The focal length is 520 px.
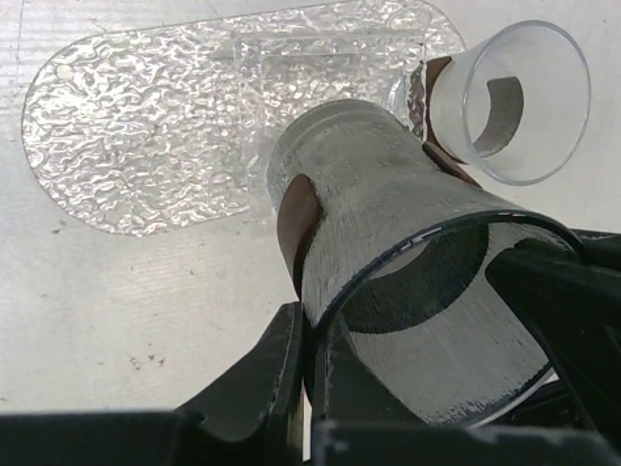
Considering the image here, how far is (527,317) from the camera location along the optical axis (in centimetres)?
14.7

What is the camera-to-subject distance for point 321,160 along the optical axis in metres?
0.181

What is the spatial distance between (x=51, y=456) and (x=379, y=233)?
94 mm

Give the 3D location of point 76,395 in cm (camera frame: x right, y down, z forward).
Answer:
(-15.3, 10.7, 33.6)

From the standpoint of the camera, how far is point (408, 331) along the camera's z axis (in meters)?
0.179

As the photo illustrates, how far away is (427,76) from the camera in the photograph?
300 mm

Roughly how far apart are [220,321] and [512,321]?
23.4 centimetres

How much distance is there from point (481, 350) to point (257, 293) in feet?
0.708

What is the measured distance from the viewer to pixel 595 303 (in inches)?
4.76

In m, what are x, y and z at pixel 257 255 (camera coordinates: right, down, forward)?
(-0.036, 0.016, 0.354)

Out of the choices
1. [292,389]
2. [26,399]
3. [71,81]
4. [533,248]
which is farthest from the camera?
[26,399]

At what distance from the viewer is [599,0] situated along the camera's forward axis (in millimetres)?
398

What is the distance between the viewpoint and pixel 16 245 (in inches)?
12.06

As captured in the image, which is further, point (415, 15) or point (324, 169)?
point (415, 15)

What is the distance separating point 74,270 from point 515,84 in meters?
0.292

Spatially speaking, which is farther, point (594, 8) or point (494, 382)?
point (594, 8)

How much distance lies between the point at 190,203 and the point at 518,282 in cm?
23.4

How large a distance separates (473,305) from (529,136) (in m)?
0.171

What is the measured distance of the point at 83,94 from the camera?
300mm

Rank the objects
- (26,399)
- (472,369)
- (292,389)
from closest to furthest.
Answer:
(292,389) → (472,369) → (26,399)

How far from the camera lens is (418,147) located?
176 mm

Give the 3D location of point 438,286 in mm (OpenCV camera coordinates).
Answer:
(46, 19, 184)

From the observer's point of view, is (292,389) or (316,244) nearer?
(292,389)
